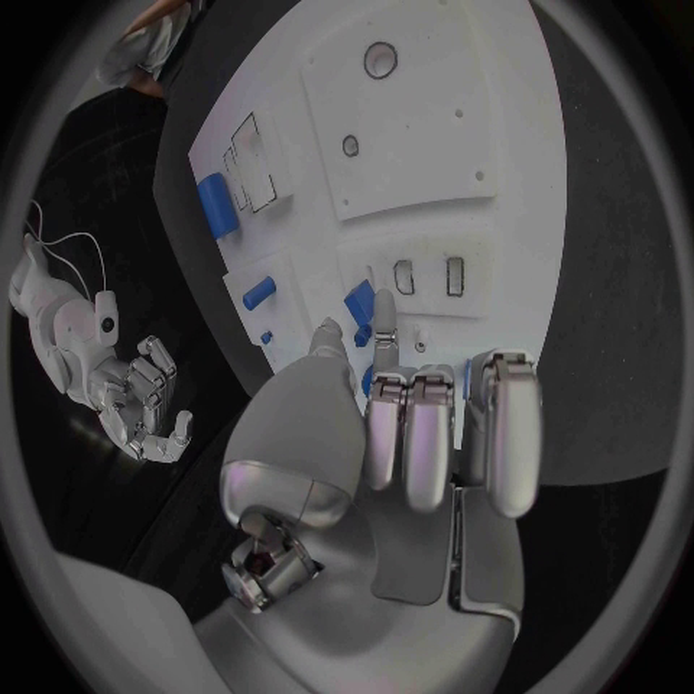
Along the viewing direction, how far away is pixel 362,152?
Approximately 10.3 cm.
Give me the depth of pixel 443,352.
Approximately 16.2 cm.
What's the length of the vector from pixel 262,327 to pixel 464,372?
Approximately 25.2 cm.
